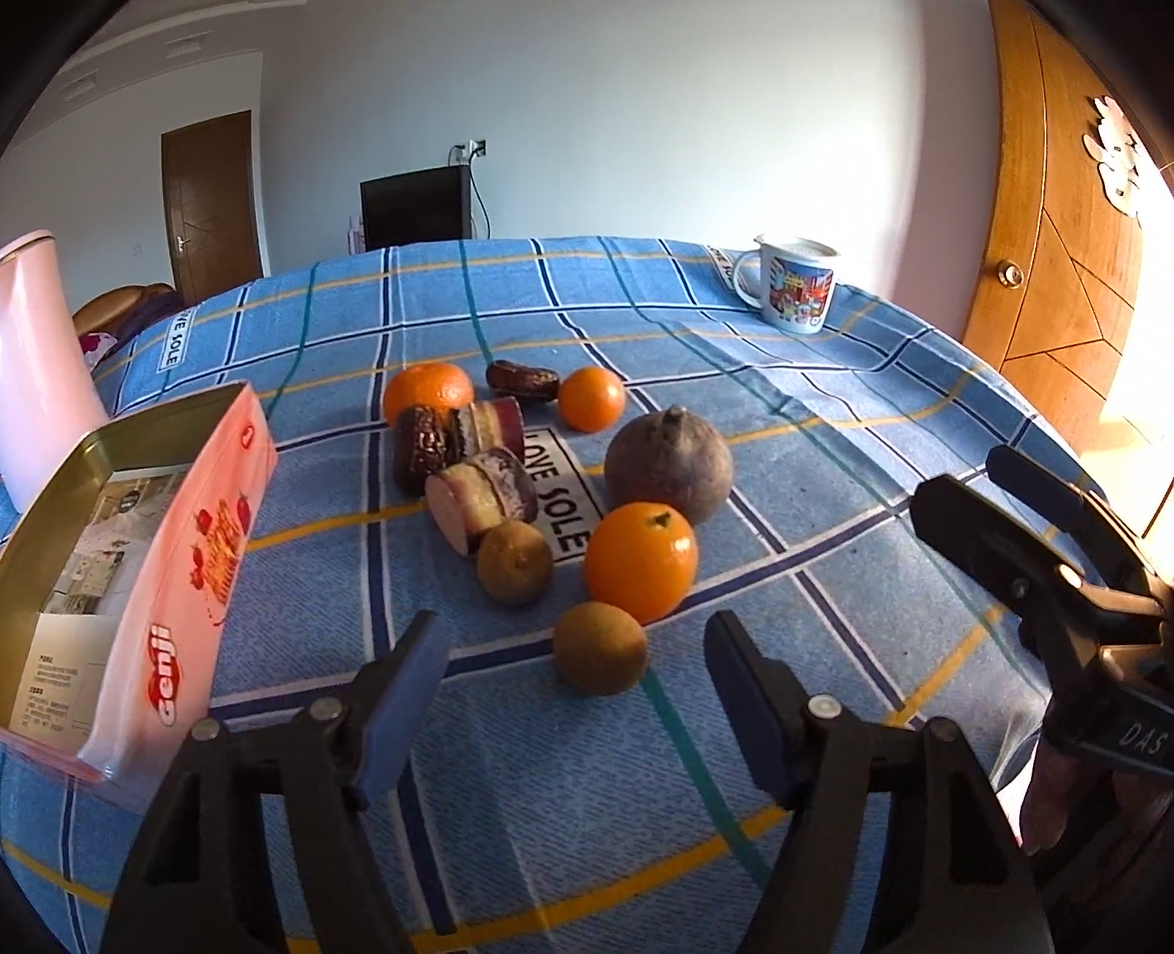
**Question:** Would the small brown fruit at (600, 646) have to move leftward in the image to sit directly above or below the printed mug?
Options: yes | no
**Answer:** no

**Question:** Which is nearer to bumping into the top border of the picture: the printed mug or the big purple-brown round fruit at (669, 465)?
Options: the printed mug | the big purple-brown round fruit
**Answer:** the printed mug

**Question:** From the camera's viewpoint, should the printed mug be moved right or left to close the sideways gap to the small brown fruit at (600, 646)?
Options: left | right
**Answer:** left

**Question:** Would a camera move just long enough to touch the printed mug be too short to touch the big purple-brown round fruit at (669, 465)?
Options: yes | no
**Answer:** no

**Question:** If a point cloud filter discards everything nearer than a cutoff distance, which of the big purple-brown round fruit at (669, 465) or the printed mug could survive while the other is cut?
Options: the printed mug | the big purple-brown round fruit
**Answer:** the printed mug

